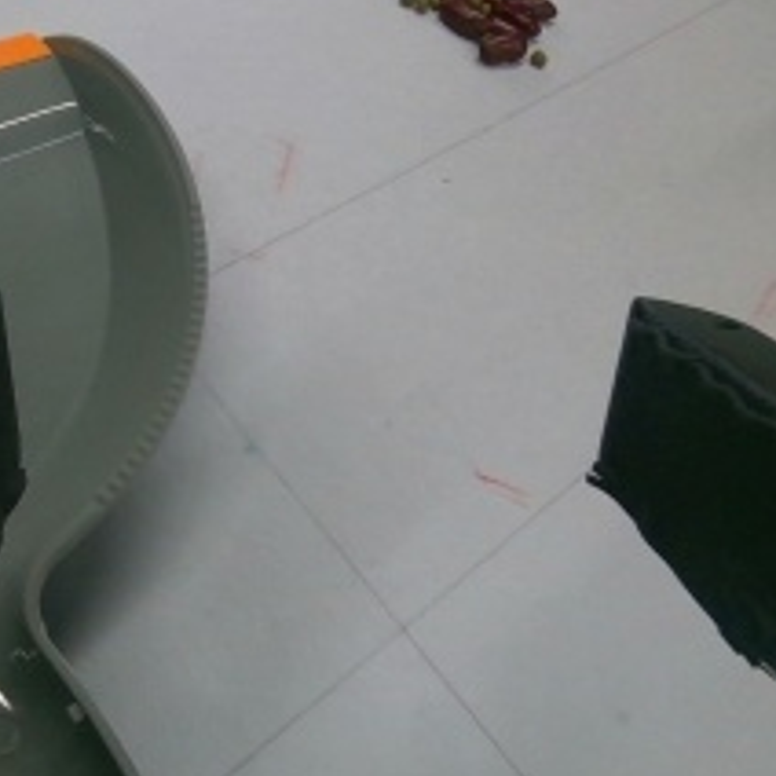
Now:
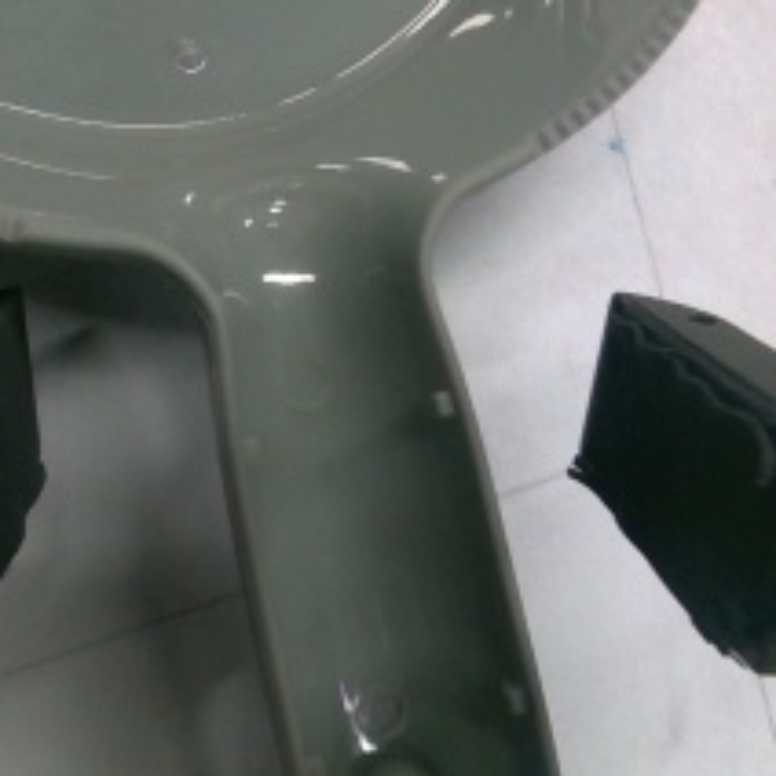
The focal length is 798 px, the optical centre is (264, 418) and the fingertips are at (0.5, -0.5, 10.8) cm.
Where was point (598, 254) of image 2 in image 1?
[266, 529]
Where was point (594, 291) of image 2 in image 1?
[273, 559]
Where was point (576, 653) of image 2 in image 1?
out of view
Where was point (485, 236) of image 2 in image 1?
[168, 553]
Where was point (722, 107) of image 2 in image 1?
[322, 389]
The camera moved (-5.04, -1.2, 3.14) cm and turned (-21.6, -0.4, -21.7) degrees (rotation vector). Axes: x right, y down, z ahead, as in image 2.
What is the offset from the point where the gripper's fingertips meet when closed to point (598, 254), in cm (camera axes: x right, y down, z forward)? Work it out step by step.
Same point in image 1: (266, 529)
Lens distortion: small
With the camera's turn undone = (266, 529) rotated by (21.6, 0.4, 21.7) degrees = (287, 225)
Parallax in x = 287 − 598 = -311 px
Pixels from centre = 287 − 264 = 23 px
Depth = (focal length × move right − pixels from centre × move ahead) / parallax = (798 × (-5.04) − 23 × 3.14) / (-311) = (-4021.92 − 72.22) / (-311) = -4094.14 / (-311) = 13.2 cm
Right of the camera = (x − centre x) × depth / focal length = (598 − 264) × 13.2 / 798 = 5.5 cm
Down from the camera = (y − centre y) × depth / focal length = (254 − 418) × 13.2 / 798 = -2.7 cm
From the fingertips = (right, down, depth) − fingertips = (5.5, -2.7, 13.2) − (0.5, -0.5, 10.8) = (5.0, -2.2, 2.4) cm
Between the fingers? no
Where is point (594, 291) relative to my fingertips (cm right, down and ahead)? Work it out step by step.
Same point in image 1: (273, 559)
Lens distortion: small
With the camera's turn undone = (273, 559) rotated by (21.6, 0.4, 21.7) degrees = (283, 256)
Parallax in x = 283 − 594 = -311 px
Pixels from centre = 283 − 264 = 19 px
Depth = (focal length × move right − pixels from centre × move ahead) / parallax = (798 × (-5.04) − 19 × 3.14) / (-311) = (-4021.92 − 59.66) / (-311) = -4081.58 / (-311) = 13.1 cm
Right of the camera = (x − centre x) × depth / focal length = (594 − 264) × 13.1 / 798 = 5.4 cm
Down from the camera = (y − centre y) × depth / focal length = (291 − 418) × 13.1 / 798 = -2.1 cm
From the fingertips = (right, down, depth) − fingertips = (5.4, -2.1, 13.1) − (0.5, -0.5, 10.8) = (4.9, -1.6, 2.3) cm
Between the fingers? no
